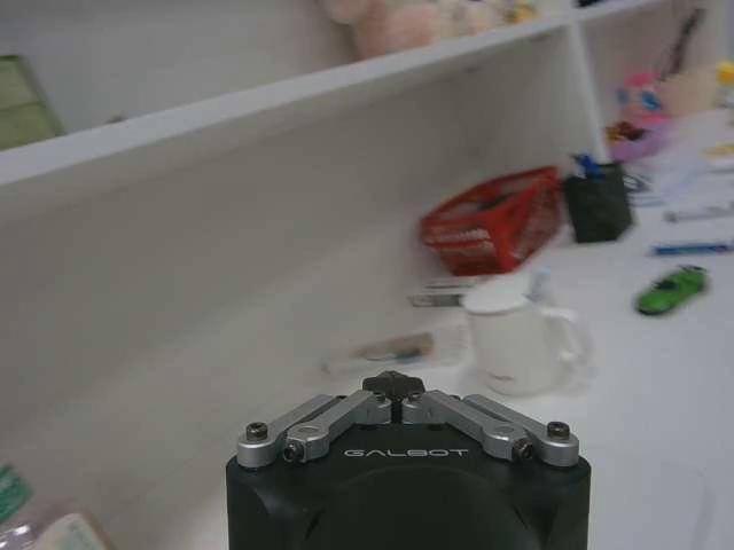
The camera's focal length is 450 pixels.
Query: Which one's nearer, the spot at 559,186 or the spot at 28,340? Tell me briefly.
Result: Should be the spot at 28,340.
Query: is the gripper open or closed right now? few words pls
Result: closed, fingertips together
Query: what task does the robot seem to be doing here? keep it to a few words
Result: unclear, maybe approaching items on a desk
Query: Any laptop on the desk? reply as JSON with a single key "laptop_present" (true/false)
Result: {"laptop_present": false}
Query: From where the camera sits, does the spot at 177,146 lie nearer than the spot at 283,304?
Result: yes
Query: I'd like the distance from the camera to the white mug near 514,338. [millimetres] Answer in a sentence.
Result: The camera is 409 mm from the white mug near 514,338.
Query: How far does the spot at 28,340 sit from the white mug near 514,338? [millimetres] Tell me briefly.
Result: Around 476 mm, point to point.
